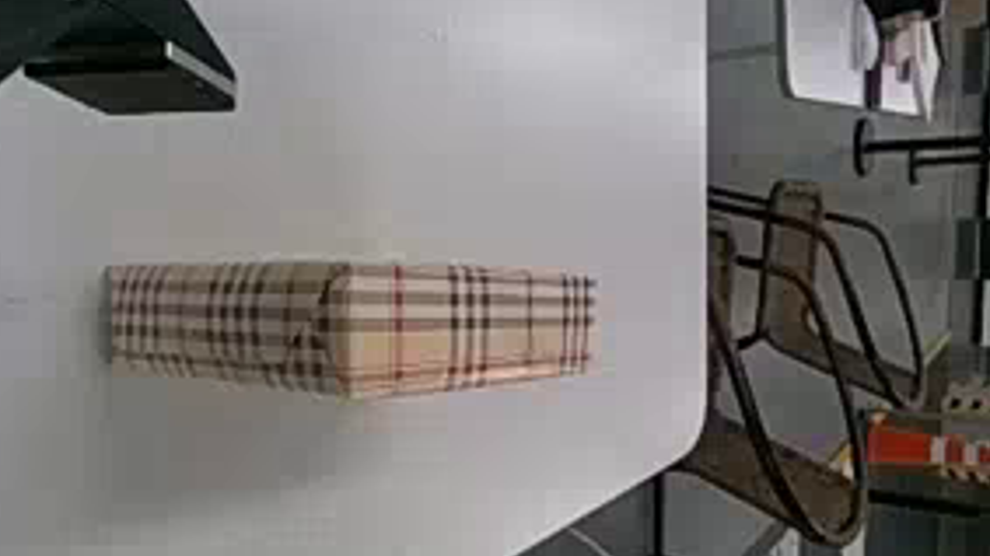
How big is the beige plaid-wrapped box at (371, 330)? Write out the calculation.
Real size ~ 13.6 cm
Opposite edges: (113, 330), (592, 330)
Size in pixels = 592 - 113 = 479 px
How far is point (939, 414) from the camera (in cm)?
734.7
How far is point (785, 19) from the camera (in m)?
1.009
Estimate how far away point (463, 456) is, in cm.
35.1
